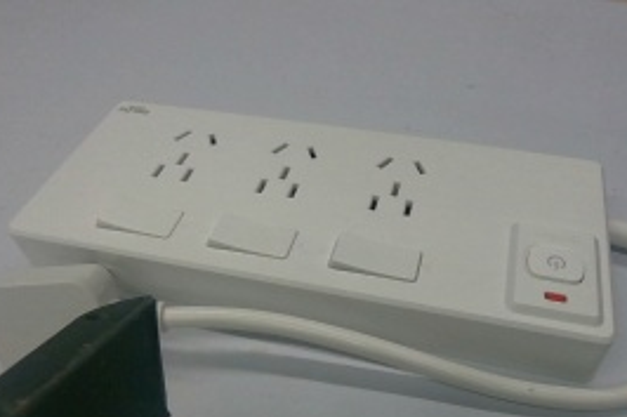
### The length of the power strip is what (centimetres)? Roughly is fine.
21

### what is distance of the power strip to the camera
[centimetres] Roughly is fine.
18

